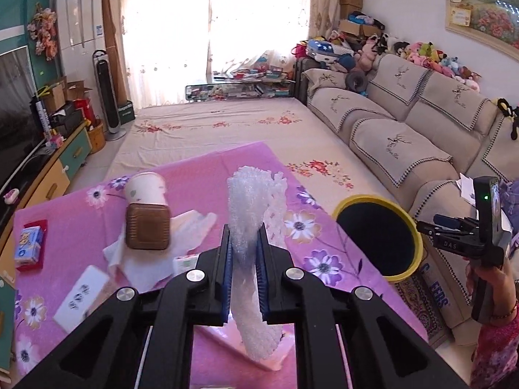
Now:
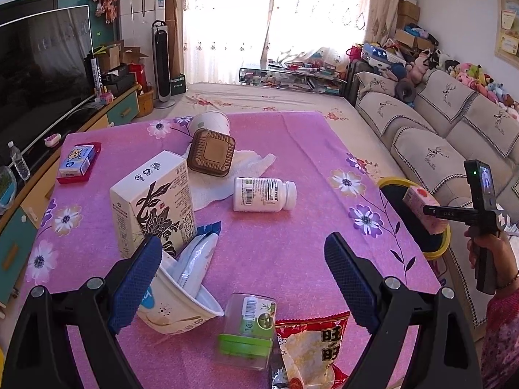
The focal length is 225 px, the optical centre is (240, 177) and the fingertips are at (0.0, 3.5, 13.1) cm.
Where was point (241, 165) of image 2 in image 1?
[182, 230]
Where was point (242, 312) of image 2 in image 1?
out of view
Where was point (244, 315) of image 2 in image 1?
out of view
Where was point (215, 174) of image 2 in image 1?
[156, 249]
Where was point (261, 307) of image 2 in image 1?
out of view
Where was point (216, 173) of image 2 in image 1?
[156, 249]
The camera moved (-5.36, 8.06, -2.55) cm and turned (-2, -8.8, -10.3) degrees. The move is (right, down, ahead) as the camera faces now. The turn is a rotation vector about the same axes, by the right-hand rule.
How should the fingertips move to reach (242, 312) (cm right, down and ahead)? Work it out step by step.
Same point in image 1: out of view, so can't triangulate
Estimated depth ~ 16.7 cm
Right of the camera ~ 0.2 cm
Down from the camera ~ 11.4 cm
Offset = (right, down, depth) - fingertips = (0.2, 11.4, 16.7) - (0.0, 3.5, 13.1) = (0.2, 7.9, 3.6) cm
Is that point where the fingertips would close? no
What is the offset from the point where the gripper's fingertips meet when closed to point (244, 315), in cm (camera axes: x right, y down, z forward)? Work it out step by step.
Same point in image 1: out of view, so can't triangulate
Estimated depth ~ 16.4 cm
Right of the camera ~ 0.4 cm
Down from the camera ~ 11.6 cm
Offset = (right, down, depth) - fingertips = (0.4, 11.6, 16.4) - (0.0, 3.5, 13.1) = (0.4, 8.1, 3.3) cm
Is that point where the fingertips would close? no
